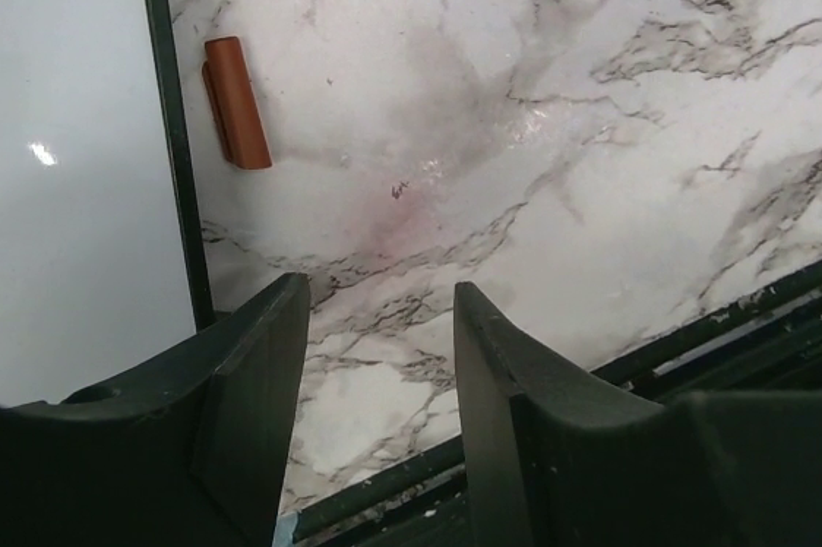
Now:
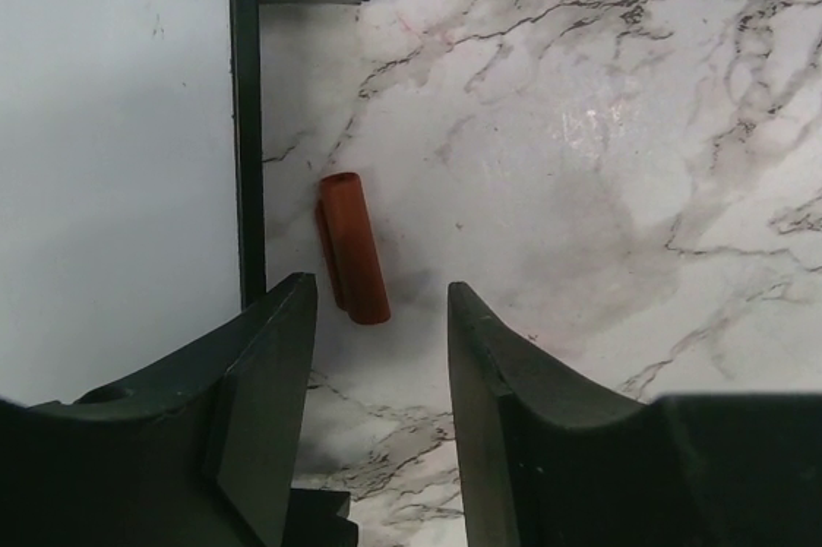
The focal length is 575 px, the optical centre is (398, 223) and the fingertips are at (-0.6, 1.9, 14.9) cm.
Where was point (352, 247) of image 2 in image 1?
[237, 105]
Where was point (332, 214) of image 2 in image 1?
[218, 74]
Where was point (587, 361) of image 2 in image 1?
[454, 205]
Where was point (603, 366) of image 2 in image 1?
[469, 210]
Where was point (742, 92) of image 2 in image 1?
out of view
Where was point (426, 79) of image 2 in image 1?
out of view
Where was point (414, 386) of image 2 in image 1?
[306, 235]
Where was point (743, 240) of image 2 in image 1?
[570, 89]
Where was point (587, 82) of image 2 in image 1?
out of view
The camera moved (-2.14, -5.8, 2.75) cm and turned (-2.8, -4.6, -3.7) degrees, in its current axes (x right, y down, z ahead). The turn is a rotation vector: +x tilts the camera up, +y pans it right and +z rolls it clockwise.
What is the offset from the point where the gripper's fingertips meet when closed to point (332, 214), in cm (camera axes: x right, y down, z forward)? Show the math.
In image 1: (218, 74)
Lens distortion: small
With the camera's turn undone = (218, 74) rotated by (2.8, 4.6, 3.7) degrees = (276, 37)
Disparity in y = 37 - 214 = -177 px
Pixels from centre = 37 - 223 = -186 px
Depth = (focal length * move down - pixels from centre * move ahead) / disparity = (575 * (-5.8) - (-186) * 2.75) / (-177) = (-3335 - (-511.5)) / (-177) = -2823.5 / (-177) = 16.0 cm
Right of the camera = (x - centre x) * depth / focal length = (332 - 398) * 16.0 / 575 = -1.8 cm
Down from the camera = (y - centre y) * depth / focal length = (214 - 223) * 16.0 / 575 = -0.3 cm
Offset = (right, down, depth) - fingertips = (-1.8, -0.3, 16.0) - (-0.6, 1.9, 14.9) = (-1.2, -2.2, 1.1) cm
If I closed now, would that point be between the fingertips? no
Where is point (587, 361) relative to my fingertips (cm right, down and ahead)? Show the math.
In image 1: (454, 205)
Lens distortion: small
With the camera's turn undone = (454, 205) rotated by (2.8, 4.6, 3.7) degrees = (503, 182)
Disparity in y = 182 - 361 = -179 px
Pixels from centre = 182 - 223 = -41 px
Depth = (focal length * move down - pixels from centre * move ahead) / disparity = (575 * (-5.8) - (-41) * 2.75) / (-179) = (-3335 - (-112.75)) / (-179) = -3222.25 / (-179) = 18.0 cm
Right of the camera = (x - centre x) * depth / focal length = (587 - 398) * 18.0 / 575 = 5.9 cm
Down from the camera = (y - centre y) * depth / focal length = (361 - 223) * 18.0 / 575 = 4.3 cm
Offset = (right, down, depth) - fingertips = (5.9, 4.3, 18.0) - (-0.6, 1.9, 14.9) = (6.5, 2.4, 3.1) cm
If I closed now, would that point be between the fingertips? no
